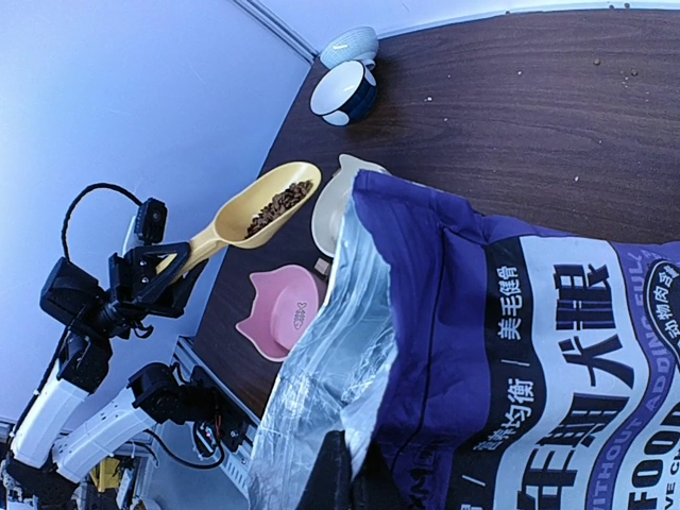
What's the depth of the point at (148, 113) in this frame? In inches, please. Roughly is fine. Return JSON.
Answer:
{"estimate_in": 23}
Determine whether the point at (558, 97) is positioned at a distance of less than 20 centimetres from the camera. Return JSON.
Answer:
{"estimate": false}
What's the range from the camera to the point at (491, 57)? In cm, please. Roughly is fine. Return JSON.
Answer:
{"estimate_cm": 44}
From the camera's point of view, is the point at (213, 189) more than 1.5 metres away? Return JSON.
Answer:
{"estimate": false}
